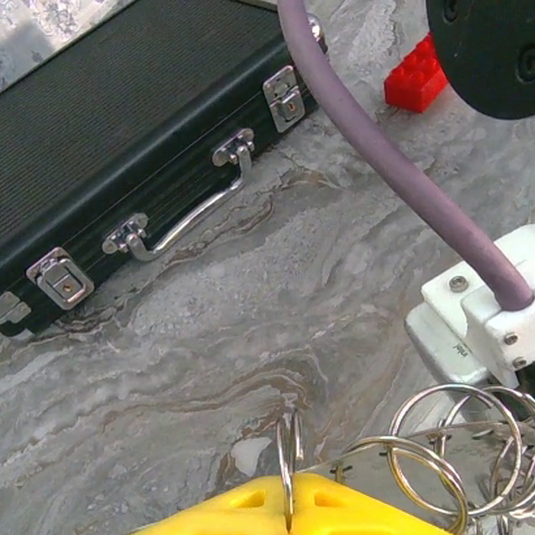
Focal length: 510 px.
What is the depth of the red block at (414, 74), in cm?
37.2
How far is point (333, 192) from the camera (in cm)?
34.9
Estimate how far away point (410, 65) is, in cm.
36.5
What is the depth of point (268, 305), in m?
0.31
